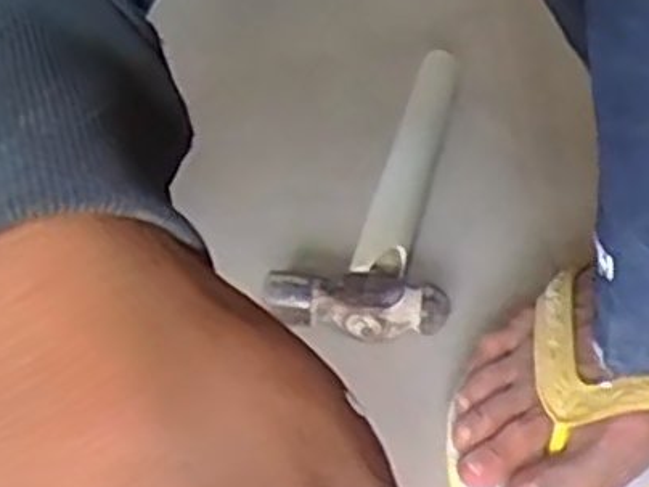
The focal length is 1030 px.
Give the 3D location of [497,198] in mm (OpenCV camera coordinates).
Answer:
(101, -26, 596)

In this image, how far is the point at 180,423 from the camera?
12.3 cm

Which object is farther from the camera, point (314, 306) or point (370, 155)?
point (370, 155)

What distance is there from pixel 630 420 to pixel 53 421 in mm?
323

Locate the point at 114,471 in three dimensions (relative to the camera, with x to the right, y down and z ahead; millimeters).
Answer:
(-24, 26, 119)

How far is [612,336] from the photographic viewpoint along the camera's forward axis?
0.339m

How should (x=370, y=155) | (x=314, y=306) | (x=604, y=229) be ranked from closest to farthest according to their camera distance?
(x=604, y=229)
(x=314, y=306)
(x=370, y=155)

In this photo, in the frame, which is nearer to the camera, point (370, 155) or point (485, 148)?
point (485, 148)

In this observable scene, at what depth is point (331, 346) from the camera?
50.7 centimetres

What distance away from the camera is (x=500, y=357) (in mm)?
453

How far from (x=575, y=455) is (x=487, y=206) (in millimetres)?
214

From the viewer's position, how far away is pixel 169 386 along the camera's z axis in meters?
0.125

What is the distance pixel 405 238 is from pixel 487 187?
8.7 centimetres

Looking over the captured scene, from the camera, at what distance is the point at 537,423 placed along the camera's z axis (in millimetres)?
419

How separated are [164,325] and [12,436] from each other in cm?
2.2

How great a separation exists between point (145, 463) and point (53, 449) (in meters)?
0.011

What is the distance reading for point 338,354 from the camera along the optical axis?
508 millimetres

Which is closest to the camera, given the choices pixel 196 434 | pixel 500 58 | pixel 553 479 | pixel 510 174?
pixel 196 434

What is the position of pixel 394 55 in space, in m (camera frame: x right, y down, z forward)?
(0.060, -0.161, 0.873)

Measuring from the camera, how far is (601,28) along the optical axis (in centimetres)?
23.0

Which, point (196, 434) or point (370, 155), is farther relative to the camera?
point (370, 155)

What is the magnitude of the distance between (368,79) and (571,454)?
19.41 inches

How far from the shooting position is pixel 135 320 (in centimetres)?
12.9
